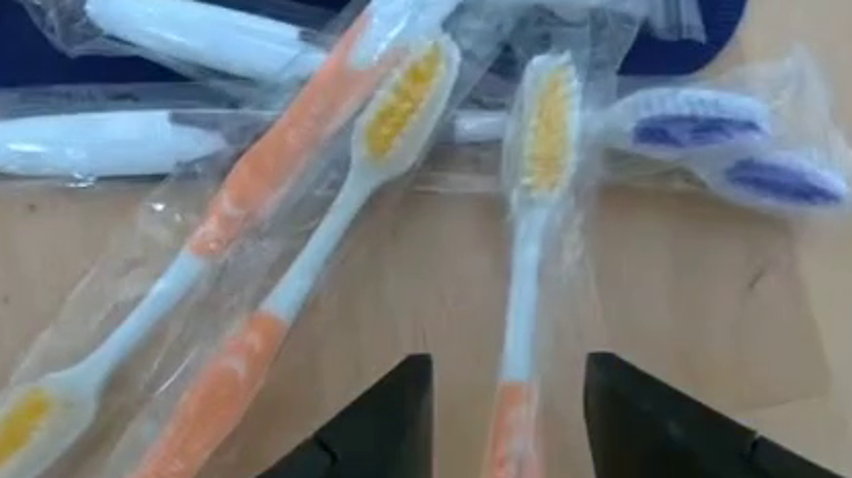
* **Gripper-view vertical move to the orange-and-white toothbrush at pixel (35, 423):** down
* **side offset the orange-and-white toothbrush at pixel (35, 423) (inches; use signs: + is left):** +3.7
